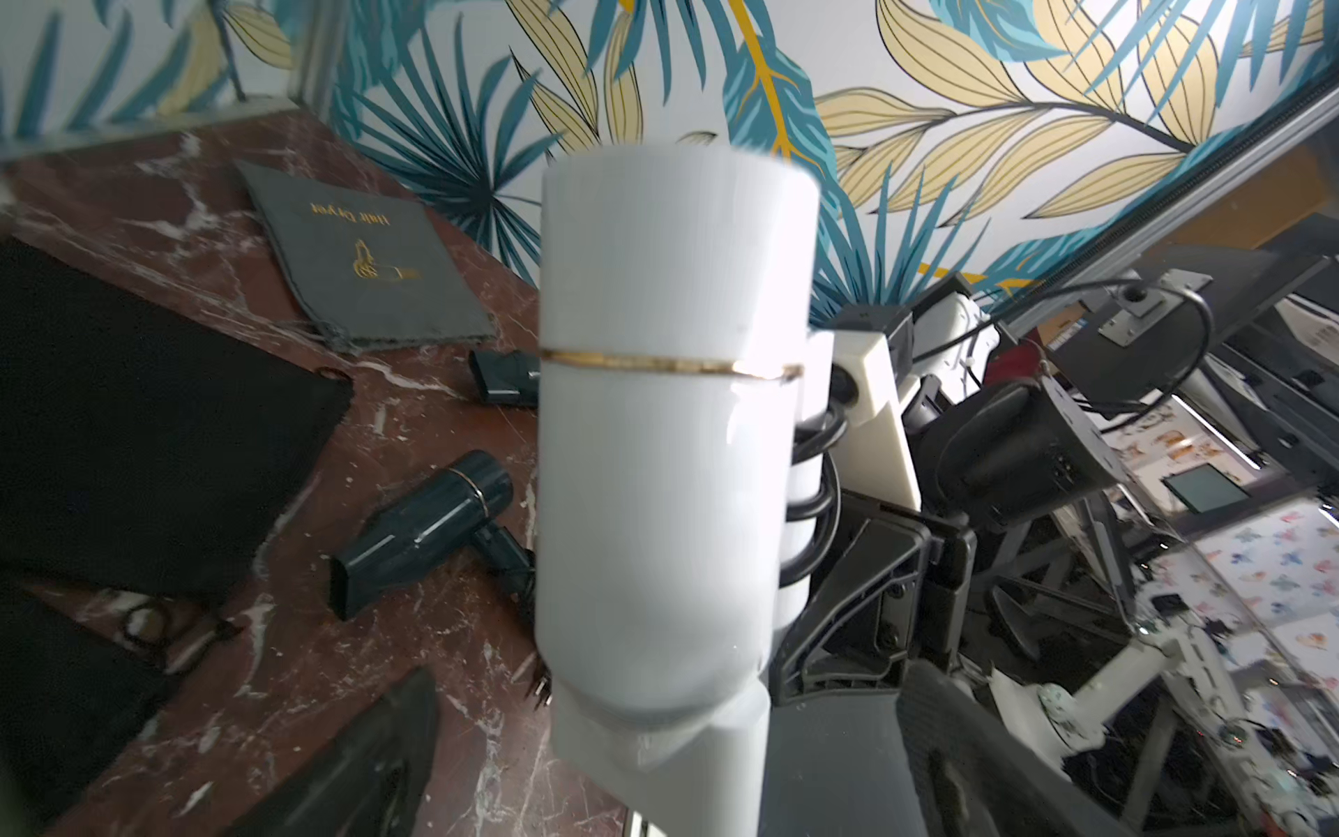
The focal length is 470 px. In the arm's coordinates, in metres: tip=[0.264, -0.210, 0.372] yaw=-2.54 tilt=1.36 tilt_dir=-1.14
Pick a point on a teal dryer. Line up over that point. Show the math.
Teal dryer: pixel (422, 532)
Spot straight below the gripper: below the picture
Offset right in the picture ≈ -0.024 m
Offset up in the picture ≈ 0.186 m
Picture right, in the arm's axes = (cos(yaw), sin(yaw)) = (cos(-2.54), sin(-2.54)) = (-0.824, -0.566)
Picture up, in the arm's axes = (-sin(yaw), cos(yaw)) = (0.566, -0.824)
Move = offset right × picture right + offset up × picture up = -0.024 × (-0.824, -0.566) + 0.186 × (0.566, -0.824) = (0.125, -0.140) m
Goal = tip + move = (0.264, -0.210) + (0.125, -0.140) = (0.389, -0.350) m
Distance to move = √(0.125² + (-0.140)²) = 0.188 m
Lined up before moving (within 0.02 m)? 0.188 ≥ 0.02, so no
